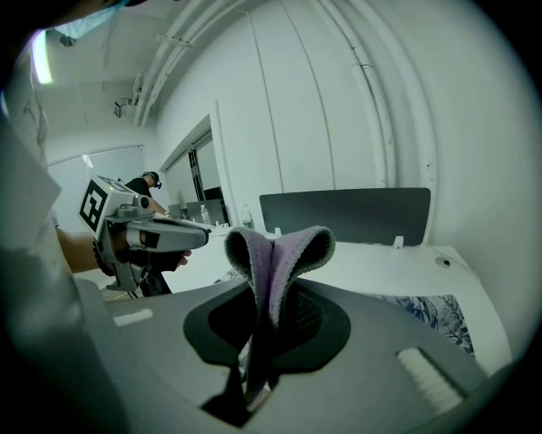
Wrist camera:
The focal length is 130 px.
camera range to the spot at pixel (308,143):
61.2 cm.
proximity winner the spot at pixel (166,242) vs the spot at pixel (210,223):
The spot at pixel (166,242).
spatial distance the spot at pixel (308,143) to the spot at pixel (210,223):
101.6 cm.
extra camera distance the spot at pixel (169,112) compared to the spot at pixel (383,261):
97.3 cm.
direct distance the spot at pixel (383,261)–the spot at pixel (182,127):
208.8 cm.
depth of the spot at pixel (182,127):
119.5 cm.
